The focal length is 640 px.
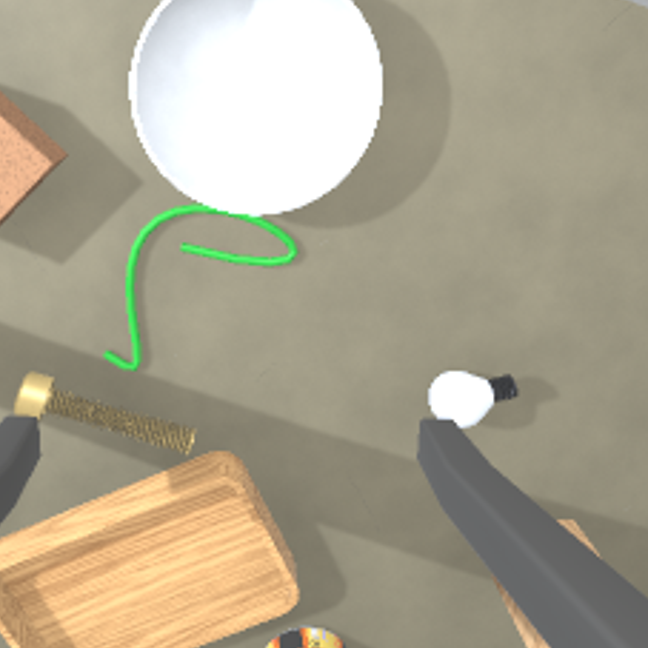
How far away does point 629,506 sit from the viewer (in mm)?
571

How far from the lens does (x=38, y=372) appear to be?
0.45 metres

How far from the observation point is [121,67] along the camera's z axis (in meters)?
0.37

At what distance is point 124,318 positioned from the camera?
0.44 meters

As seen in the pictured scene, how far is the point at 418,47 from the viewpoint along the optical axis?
1.287 ft

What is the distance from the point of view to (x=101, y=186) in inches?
15.64

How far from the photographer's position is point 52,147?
1.213 ft
